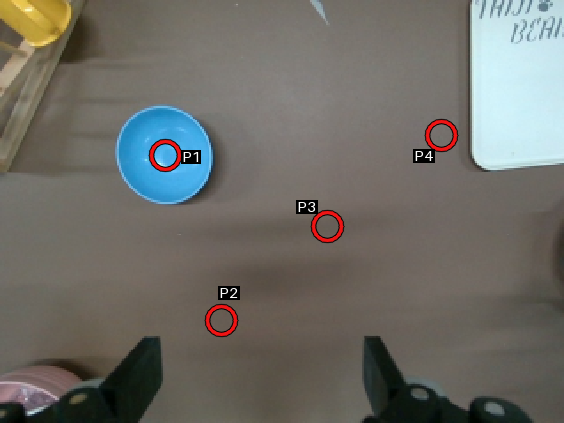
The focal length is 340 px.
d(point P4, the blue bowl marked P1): 419 mm
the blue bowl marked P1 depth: 514 mm
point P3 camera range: 541 mm
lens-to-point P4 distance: 514 mm
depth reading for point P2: 572 mm
